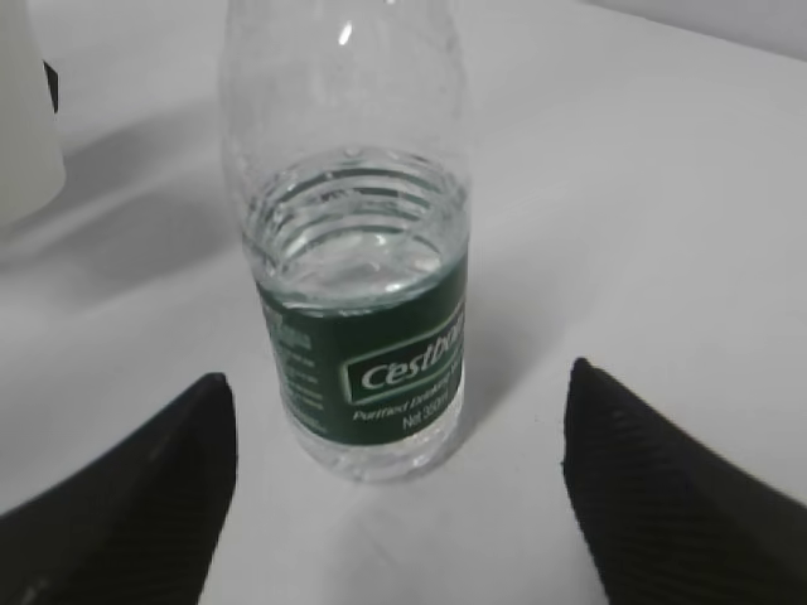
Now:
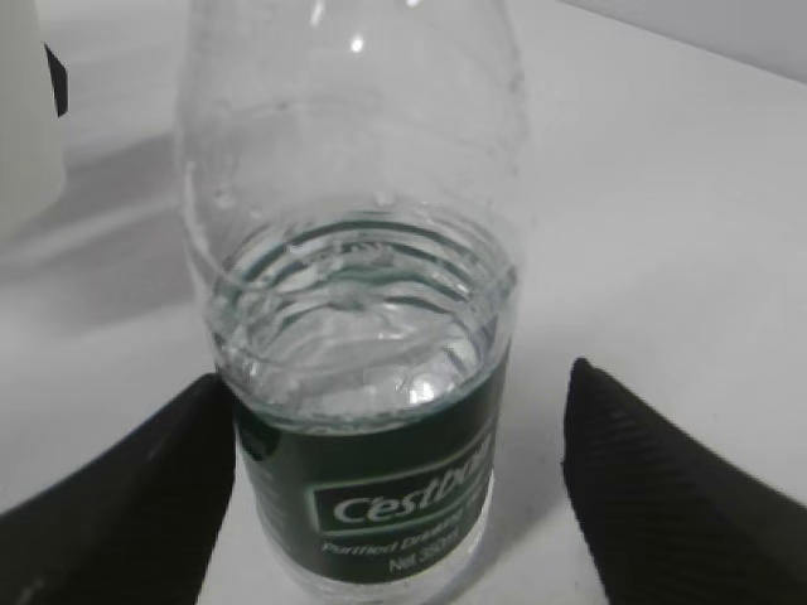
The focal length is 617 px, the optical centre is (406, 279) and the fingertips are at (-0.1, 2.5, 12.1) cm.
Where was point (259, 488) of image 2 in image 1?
[296, 381]
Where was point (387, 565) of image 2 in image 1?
[402, 423]
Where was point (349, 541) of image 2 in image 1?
[374, 406]
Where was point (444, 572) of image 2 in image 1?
[441, 429]
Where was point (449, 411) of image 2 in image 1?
[435, 290]
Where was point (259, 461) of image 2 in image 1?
[299, 353]
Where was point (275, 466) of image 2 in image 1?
[315, 352]
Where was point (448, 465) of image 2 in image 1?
[437, 334]
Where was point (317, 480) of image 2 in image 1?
[347, 356]
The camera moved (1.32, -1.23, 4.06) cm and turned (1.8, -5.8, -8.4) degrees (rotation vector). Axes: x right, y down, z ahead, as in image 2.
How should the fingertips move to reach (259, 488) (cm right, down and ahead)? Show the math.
Same point in image 1: (296, 381)
Lens distortion: small
Corrected for the turn = (296, 381) rotated by (-1.8, 5.8, 8.4) degrees = (344, 387)
Shift in y = 387 - 488 = -101 px
Pixels from centre = 387 - 279 = 108 px
Depth = (focal length * move down - pixels from centre * move ahead) / shift = (617 * (-1.23) - 108 * 4.06) / (-101) = (-758.91 - 438.48) / (-101) = -1197.39 / (-101) = 11.9 cm
Right of the camera = (x - centre x) * depth / focal length = (259 - 406) * 11.9 / 617 = -2.8 cm
Down from the camera = (y - centre y) * depth / focal length = (488 - 279) * 11.9 / 617 = 4.0 cm
Offset = (right, down, depth) - fingertips = (-2.8, 4.0, 11.9) - (-0.1, 2.5, 12.1) = (-2.7, 1.5, -0.2) cm
Between the fingers? maybe
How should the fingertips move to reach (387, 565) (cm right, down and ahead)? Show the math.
Same point in image 1: (402, 423)
Lens distortion: small
Corrected for the turn = (402, 423) rotated by (-1.8, 5.8, 8.4) degrees = (442, 446)
Shift in y = 446 - 565 = -119 px
Pixels from centre = 446 - 279 = 167 px
Depth = (focal length * move down - pixels from centre * move ahead) / shift = (617 * (-1.23) - 167 * 4.06) / (-119) = (-758.91 - 678.02) / (-119) = -1436.93 / (-119) = 12.1 cm
Right of the camera = (x - centre x) * depth / focal length = (387 - 406) * 12.1 / 617 = -0.4 cm
Down from the camera = (y - centre y) * depth / focal length = (565 - 279) * 12.1 / 617 = 5.6 cm
Offset = (right, down, depth) - fingertips = (-0.4, 5.6, 12.1) - (-0.1, 2.5, 12.1) = (-0.3, 3.1, 0.0) cm
Between the fingers? no
